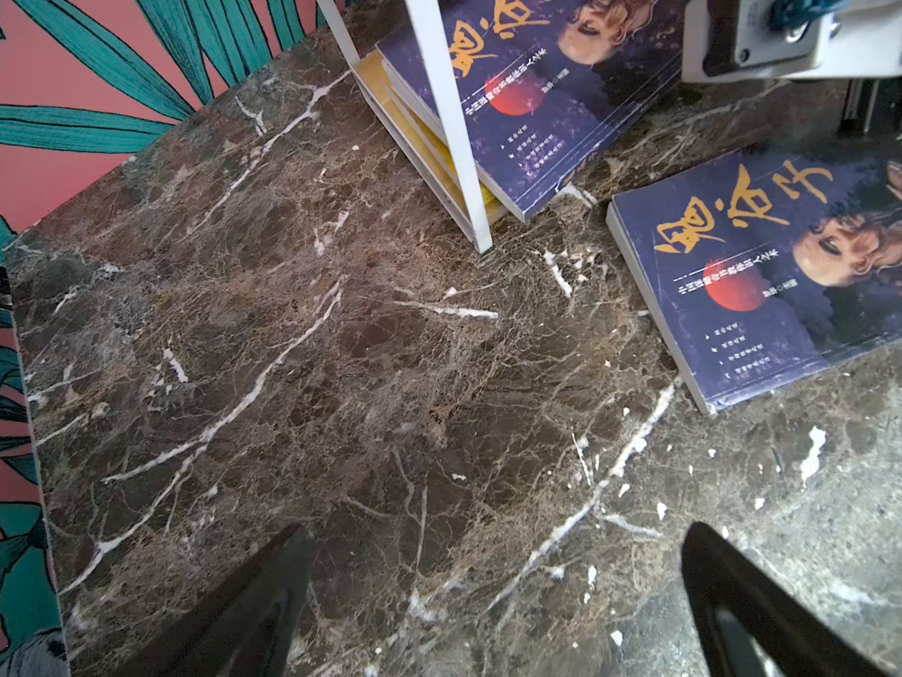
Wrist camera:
Tell me how to nudge the arm so it's aiming right at the navy book at (561,66). Give it in meters. Answer: 0.047 metres to the right, 0.121 metres up
How far forward until the jaws are level with the navy book at (561,66)? Give it in meters. Answer: 0.248 metres
